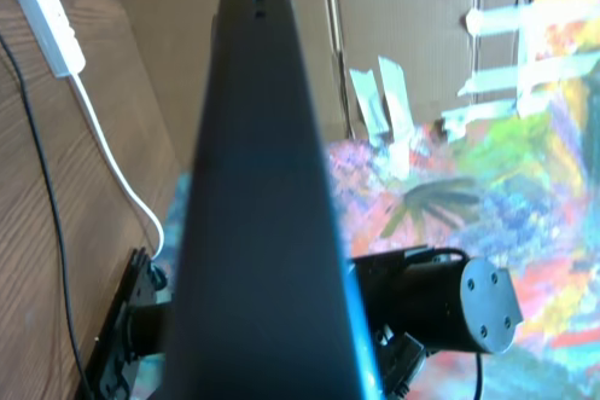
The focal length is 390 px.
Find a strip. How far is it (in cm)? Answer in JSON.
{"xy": [559, 68], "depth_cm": 94.1}
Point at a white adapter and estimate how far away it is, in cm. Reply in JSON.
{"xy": [47, 24], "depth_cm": 47.2}
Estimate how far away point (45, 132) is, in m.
0.463
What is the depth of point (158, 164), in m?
0.850
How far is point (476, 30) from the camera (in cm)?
89.0
